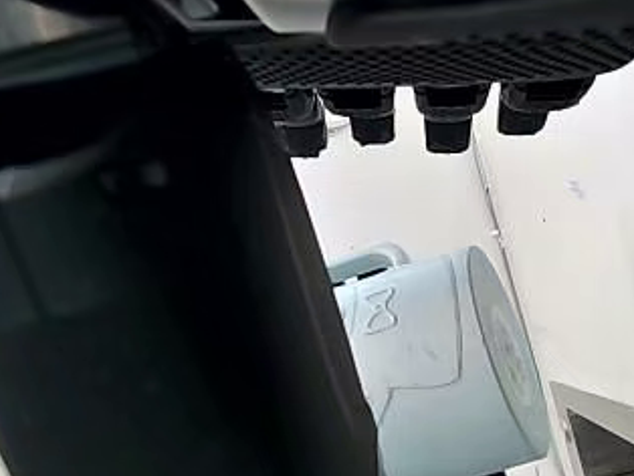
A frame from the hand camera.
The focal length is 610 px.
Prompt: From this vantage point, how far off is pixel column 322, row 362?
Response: In this image, the depth of pixel column 322, row 362 is roughly 7 cm.

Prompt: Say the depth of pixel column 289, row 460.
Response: The z-distance from the camera to pixel column 289, row 460 is 6 cm.

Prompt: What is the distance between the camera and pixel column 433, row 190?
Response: Pixel column 433, row 190 lies at roughly 77 cm from the camera.

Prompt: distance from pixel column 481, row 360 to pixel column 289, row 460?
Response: Pixel column 481, row 360 and pixel column 289, row 460 sit about 13 cm from each other.

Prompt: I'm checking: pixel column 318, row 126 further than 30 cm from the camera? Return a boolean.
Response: False

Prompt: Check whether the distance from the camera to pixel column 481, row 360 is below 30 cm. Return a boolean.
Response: True

